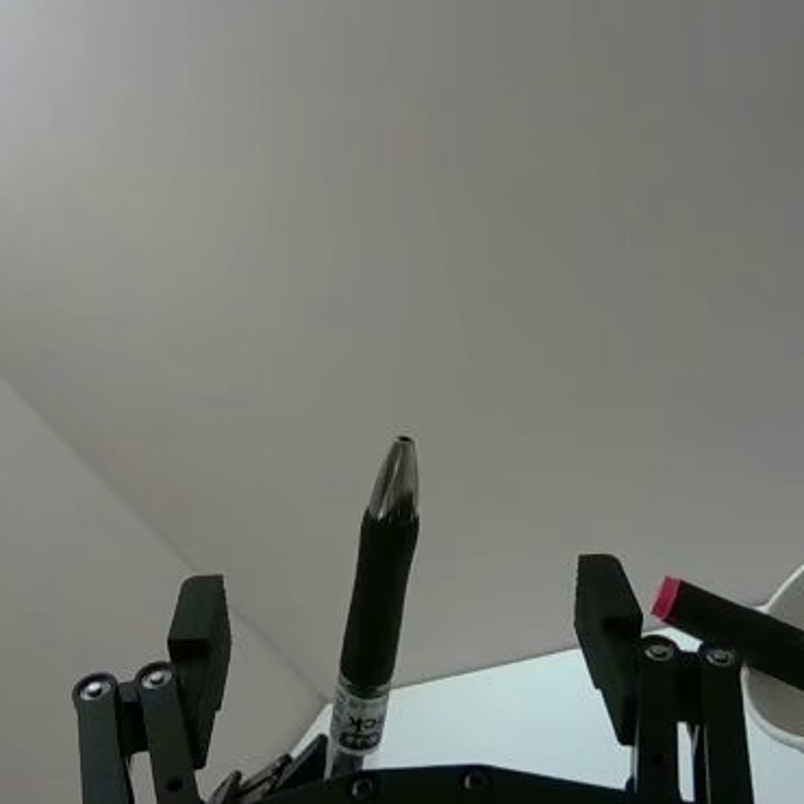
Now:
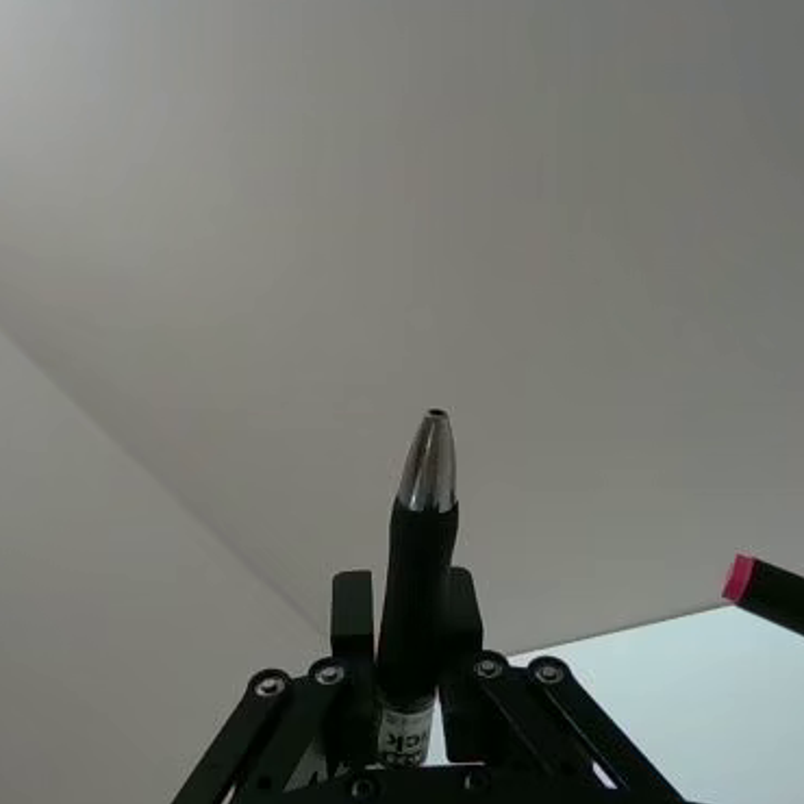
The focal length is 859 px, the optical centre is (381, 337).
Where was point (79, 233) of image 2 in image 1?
[48, 249]
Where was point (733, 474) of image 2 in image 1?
[668, 503]
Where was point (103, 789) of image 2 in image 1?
[47, 801]
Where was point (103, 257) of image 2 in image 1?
[70, 273]
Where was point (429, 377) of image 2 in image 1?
[386, 402]
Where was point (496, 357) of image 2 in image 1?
[451, 386]
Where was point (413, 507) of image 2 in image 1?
[381, 519]
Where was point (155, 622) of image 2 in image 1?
[105, 635]
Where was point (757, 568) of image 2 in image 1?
[682, 588]
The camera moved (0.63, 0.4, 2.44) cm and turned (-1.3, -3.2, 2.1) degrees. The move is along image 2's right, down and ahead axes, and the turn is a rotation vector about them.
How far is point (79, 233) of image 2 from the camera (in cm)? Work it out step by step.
In image 1: (48, 249)
Lens distortion: small
Without the rotation = (48, 249) rotated by (1.3, 3.2, -2.1) degrees = (98, 242)
Shift in x = 98 - 79 = 19 px
Pixels from centre = 98 - 381 = -283 px
Depth = (focal length × move right - pixels from centre × move ahead) / shift = (859 × 0.63 - (-283) × 2.44) / 19 = (541.17 - (-690.52)) / 19 = 1231.69 / 19 = 64.8 cm
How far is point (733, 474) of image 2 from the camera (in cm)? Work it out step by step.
In image 1: (668, 503)
Lens distortion: small
Without the rotation = (668, 503) rotated by (1.3, 3.2, -2.1) degrees = (727, 474)
Shift in x = 727 - 733 = -6 px, too small to triangulate
Estimated depth ≈ 45.9 cm
